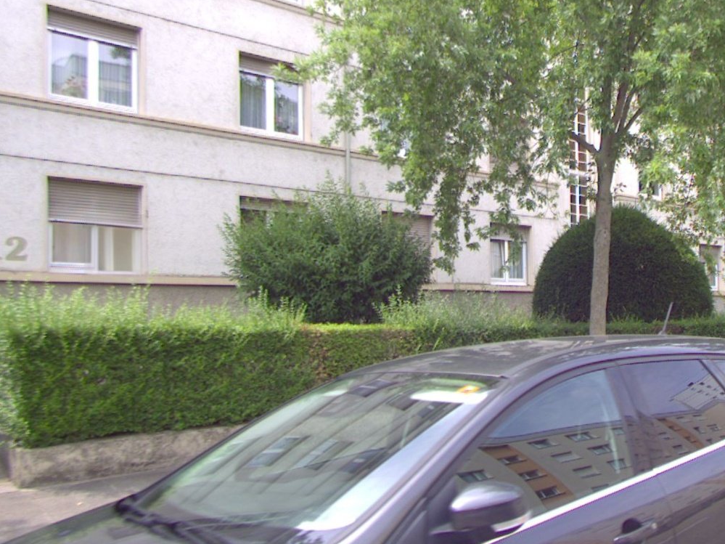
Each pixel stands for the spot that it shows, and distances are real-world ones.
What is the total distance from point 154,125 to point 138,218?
71.2 inches

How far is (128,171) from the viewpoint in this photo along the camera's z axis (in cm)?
1486

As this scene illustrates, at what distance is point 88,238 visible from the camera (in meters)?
14.6

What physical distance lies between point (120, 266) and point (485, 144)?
26.9 feet

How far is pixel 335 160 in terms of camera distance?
56.5ft

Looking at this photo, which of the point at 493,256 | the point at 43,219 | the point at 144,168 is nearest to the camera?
the point at 43,219

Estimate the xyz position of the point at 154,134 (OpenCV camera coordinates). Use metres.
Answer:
(-4.01, -2.60, 15.16)

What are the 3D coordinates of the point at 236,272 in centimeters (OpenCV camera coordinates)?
(-202, 2, 1244)

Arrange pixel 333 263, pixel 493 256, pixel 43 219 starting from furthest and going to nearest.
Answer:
pixel 493 256 > pixel 43 219 > pixel 333 263

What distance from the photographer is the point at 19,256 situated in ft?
45.4

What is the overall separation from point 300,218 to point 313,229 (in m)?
0.77

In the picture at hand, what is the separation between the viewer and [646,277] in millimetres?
13979

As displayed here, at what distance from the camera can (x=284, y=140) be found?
16.5 m

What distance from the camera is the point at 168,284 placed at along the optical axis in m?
15.1

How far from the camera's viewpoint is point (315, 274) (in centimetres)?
1118

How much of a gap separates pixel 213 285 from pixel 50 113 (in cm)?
414

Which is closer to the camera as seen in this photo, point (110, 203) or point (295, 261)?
point (295, 261)

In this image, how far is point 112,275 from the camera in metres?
14.5

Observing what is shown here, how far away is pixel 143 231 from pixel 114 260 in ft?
2.88

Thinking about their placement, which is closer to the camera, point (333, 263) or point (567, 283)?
point (333, 263)

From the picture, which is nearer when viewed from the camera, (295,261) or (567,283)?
(295,261)

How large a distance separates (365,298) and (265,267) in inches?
65.0

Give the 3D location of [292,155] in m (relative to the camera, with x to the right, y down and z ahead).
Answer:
(-1.48, -2.50, 16.67)
